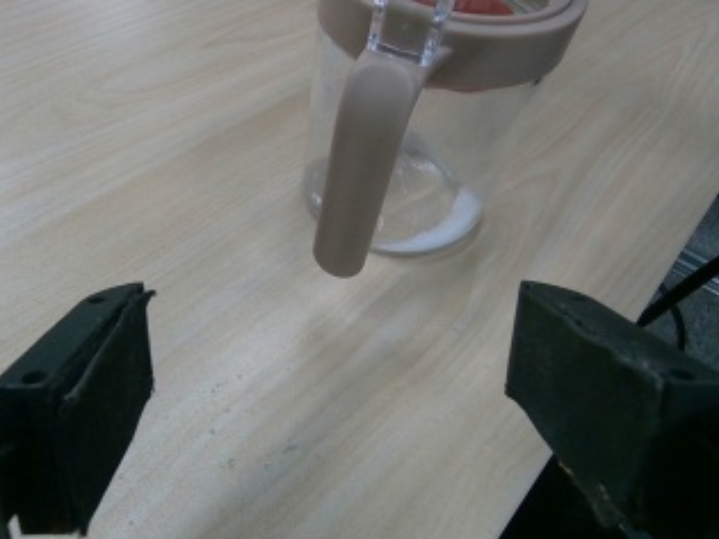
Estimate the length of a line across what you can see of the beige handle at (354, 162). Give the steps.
True span ≈ 1.7 cm
Opposite edges: (332, 155), (392, 175)
Span in the image = √((392 − 332)² + (175 − 155)²) = 63 px
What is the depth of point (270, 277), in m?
0.192
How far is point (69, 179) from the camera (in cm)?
21.7
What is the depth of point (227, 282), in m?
0.189
